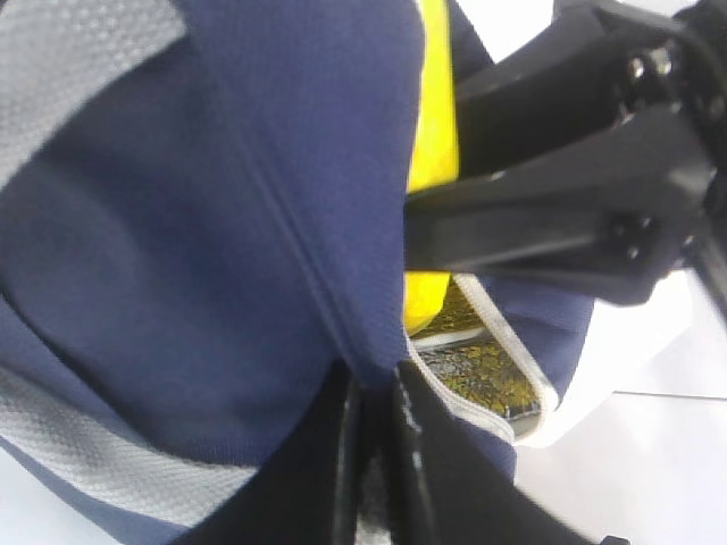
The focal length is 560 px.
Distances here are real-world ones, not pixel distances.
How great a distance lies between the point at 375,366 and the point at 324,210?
0.030m

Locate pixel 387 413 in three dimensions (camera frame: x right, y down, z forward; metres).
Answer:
(0.005, 0.030, 0.105)

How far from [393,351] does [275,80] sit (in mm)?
53

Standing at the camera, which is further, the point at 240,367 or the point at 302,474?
the point at 240,367

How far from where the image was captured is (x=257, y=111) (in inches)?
3.60

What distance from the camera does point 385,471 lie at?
10.4 centimetres

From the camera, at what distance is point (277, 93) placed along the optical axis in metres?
0.092

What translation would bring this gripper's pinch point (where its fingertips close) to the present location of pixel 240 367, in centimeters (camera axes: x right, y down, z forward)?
(-3.0, -1.0, 0.4)

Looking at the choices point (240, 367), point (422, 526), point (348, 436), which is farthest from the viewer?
point (240, 367)

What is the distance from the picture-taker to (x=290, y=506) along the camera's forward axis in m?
0.069

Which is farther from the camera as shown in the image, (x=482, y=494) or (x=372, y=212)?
(x=372, y=212)

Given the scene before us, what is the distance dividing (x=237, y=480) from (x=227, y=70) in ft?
0.295

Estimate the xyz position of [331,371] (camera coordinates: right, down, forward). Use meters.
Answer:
(-0.006, 0.023, 0.111)

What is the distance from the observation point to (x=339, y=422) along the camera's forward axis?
9.0 cm

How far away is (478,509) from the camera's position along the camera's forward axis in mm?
68

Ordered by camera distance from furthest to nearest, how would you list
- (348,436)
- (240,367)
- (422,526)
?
(240,367) > (348,436) > (422,526)

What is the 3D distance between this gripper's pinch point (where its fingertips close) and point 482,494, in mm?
50

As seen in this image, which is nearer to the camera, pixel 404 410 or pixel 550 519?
pixel 550 519

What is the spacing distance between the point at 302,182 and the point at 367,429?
4.7cm

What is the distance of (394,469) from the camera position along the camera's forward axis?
9.7cm

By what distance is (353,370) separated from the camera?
10.7 centimetres

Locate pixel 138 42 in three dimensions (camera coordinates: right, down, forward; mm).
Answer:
(-37, -35, 92)

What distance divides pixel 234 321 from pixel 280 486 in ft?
0.168

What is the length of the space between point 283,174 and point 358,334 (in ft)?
0.104

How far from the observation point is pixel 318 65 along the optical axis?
3.76 inches
